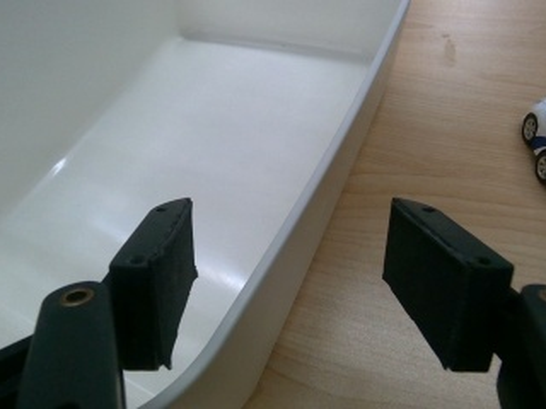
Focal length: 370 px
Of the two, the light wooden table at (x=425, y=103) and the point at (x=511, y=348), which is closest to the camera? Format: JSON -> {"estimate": "point at (x=511, y=348)"}
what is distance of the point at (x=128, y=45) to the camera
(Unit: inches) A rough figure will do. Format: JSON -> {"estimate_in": 11}
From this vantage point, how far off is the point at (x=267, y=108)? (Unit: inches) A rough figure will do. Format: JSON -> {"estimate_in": 10}
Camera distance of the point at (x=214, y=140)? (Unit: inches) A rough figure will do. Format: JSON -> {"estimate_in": 9}
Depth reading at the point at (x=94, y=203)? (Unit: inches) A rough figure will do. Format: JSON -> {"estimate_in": 9}
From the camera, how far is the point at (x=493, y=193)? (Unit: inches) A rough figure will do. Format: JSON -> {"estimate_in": 8}
